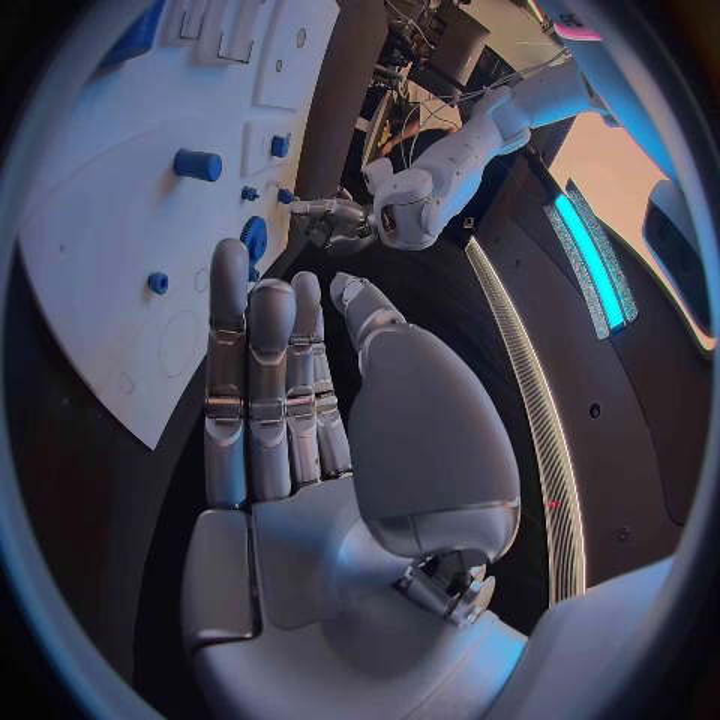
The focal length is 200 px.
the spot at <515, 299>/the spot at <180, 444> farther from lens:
the spot at <515, 299>
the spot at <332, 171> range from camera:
0.5 metres
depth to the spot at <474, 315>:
1.5 metres
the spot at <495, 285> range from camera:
1.7 metres
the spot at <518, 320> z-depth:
1.3 metres
